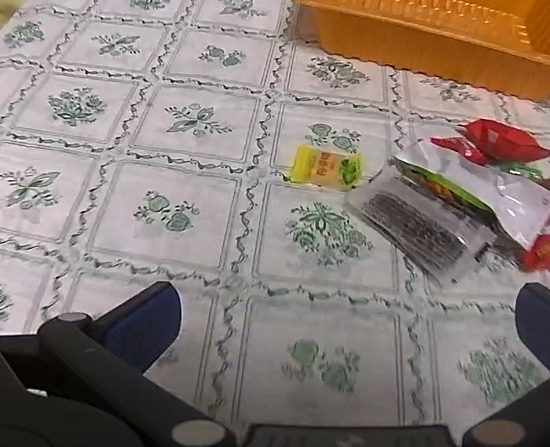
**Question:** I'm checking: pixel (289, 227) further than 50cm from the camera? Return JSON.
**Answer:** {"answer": false}

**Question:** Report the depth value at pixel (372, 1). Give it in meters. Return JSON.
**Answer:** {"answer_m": 0.50}

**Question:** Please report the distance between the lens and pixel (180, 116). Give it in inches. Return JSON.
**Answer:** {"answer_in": 15}

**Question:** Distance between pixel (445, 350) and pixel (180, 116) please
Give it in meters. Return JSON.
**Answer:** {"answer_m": 0.24}

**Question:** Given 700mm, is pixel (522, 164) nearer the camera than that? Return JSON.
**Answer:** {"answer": true}

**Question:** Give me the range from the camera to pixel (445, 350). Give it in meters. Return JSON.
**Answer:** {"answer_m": 0.27}

